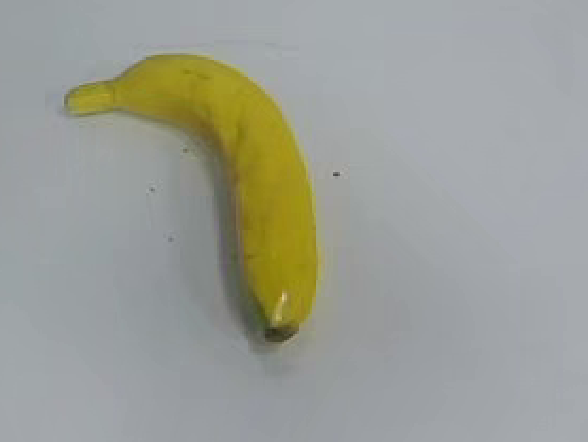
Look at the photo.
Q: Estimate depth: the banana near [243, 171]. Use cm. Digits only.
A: 46.4
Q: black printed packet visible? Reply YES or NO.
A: NO
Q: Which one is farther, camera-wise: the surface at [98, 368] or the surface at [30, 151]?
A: surface at [30, 151]
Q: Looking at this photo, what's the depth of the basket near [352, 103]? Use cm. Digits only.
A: can't see any basket
